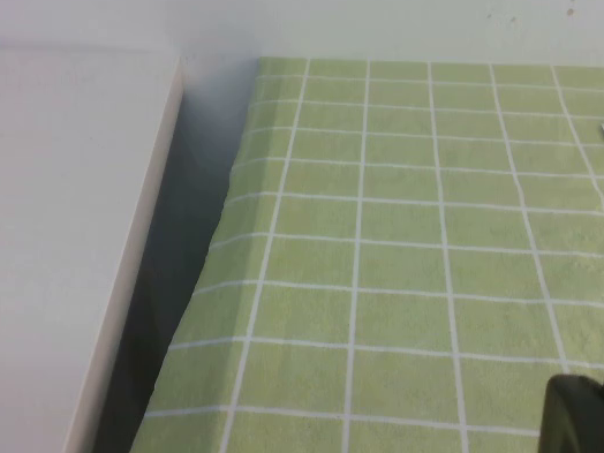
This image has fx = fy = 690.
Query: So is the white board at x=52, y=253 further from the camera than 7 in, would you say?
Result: yes
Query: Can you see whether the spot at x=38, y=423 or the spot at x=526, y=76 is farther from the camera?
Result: spot at x=526, y=76
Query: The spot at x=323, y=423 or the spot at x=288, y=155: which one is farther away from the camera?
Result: spot at x=288, y=155
